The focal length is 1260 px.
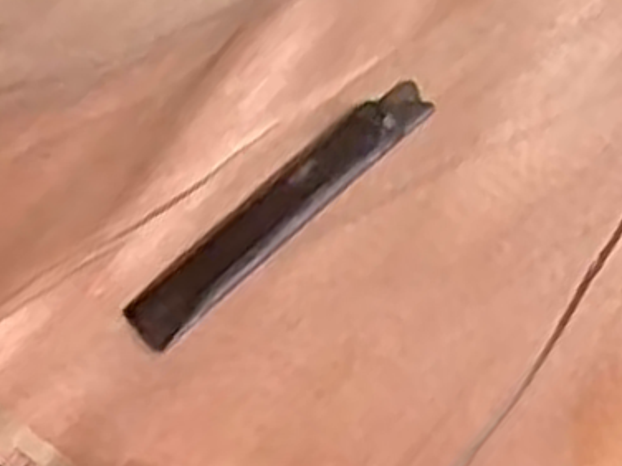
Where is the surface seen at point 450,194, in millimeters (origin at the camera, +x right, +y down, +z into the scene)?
(57, -16, 517)

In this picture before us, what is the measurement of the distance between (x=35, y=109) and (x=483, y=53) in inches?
7.65

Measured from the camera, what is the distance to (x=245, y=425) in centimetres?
48.1

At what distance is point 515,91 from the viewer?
53.3 centimetres

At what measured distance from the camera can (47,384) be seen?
0.481 metres

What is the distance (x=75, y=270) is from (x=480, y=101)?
0.183 metres

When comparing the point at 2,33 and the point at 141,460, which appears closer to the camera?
the point at 141,460

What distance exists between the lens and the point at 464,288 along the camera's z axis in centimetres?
50.2

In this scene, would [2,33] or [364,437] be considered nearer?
[364,437]

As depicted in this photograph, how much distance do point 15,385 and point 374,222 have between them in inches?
6.14

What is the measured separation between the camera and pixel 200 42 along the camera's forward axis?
0.540m

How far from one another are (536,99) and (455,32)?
0.046 metres

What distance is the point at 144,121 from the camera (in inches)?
20.62

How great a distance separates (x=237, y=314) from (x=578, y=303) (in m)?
0.135

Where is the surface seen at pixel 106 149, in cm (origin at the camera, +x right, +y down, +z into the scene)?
(-8.5, -3.5, 51.9)

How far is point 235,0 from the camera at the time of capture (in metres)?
0.548

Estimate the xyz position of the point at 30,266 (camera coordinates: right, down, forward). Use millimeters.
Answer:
(-112, 14, 498)

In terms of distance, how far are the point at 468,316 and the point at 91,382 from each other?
150 millimetres

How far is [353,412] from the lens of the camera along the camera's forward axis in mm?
485

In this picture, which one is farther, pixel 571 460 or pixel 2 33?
pixel 2 33

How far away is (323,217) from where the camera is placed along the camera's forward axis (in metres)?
0.512
